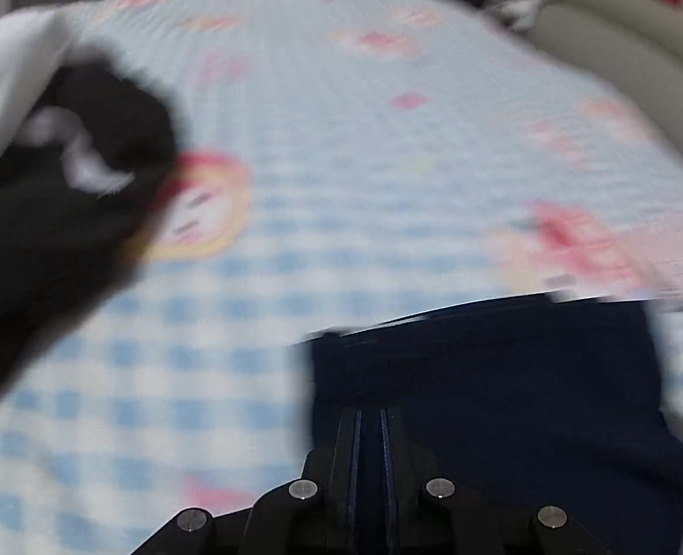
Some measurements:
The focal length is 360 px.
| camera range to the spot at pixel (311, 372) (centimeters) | 14.5 |
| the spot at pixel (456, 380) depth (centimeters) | 13.2 |
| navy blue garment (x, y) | (493, 398) |
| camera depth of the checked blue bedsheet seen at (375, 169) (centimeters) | 24.9 |
